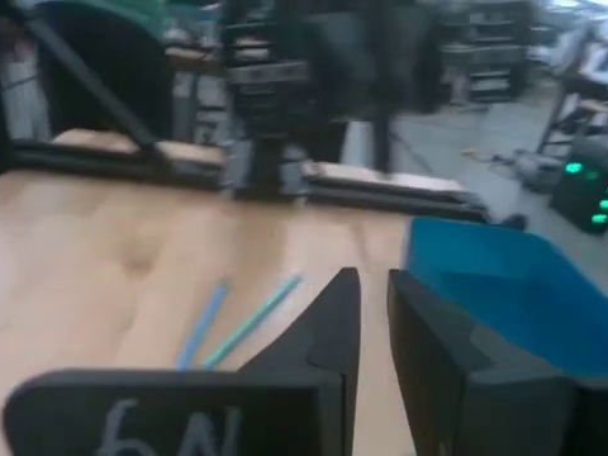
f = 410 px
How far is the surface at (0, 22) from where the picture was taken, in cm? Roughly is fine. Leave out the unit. 51
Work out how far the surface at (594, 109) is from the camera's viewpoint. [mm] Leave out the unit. 3180
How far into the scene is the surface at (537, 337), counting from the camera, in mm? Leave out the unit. 432
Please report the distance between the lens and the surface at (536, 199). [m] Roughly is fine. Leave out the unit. 3.39
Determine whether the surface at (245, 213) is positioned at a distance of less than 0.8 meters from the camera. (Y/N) Y.
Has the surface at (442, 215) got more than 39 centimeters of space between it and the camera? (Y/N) Y.
